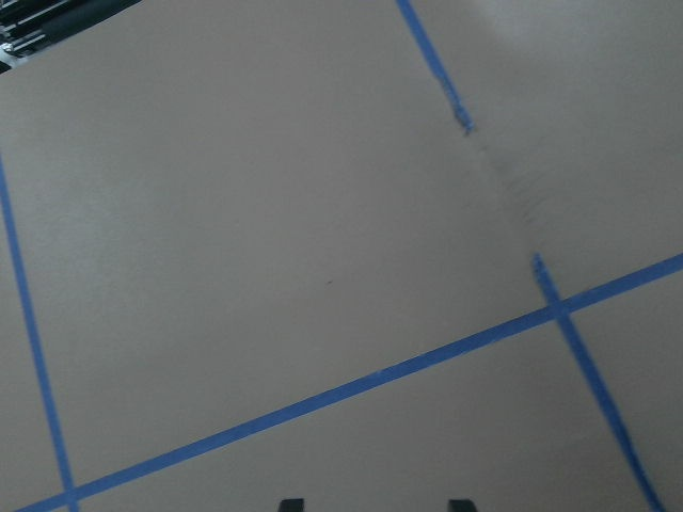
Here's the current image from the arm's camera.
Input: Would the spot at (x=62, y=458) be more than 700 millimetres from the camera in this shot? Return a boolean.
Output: False
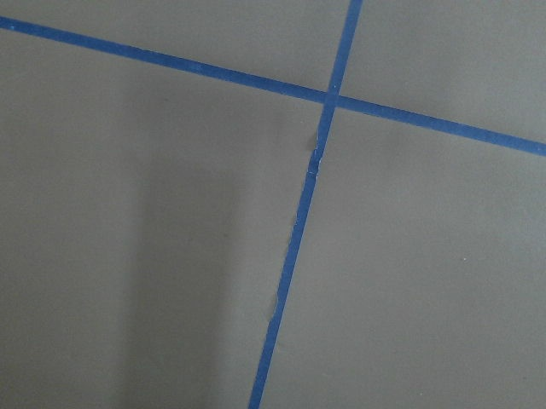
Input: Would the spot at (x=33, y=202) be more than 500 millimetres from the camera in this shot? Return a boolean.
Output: False
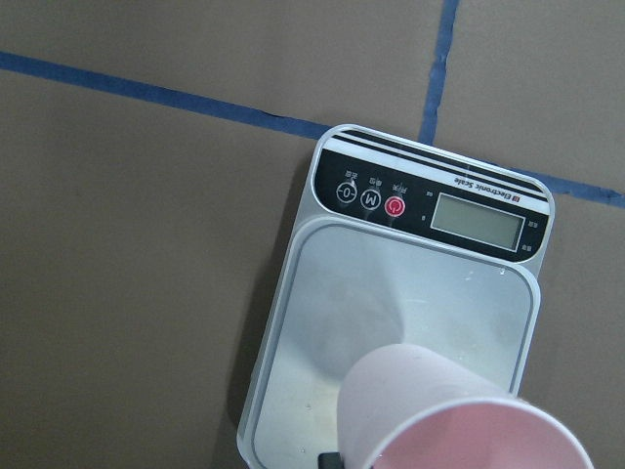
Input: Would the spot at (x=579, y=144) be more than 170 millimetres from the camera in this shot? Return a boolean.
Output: True
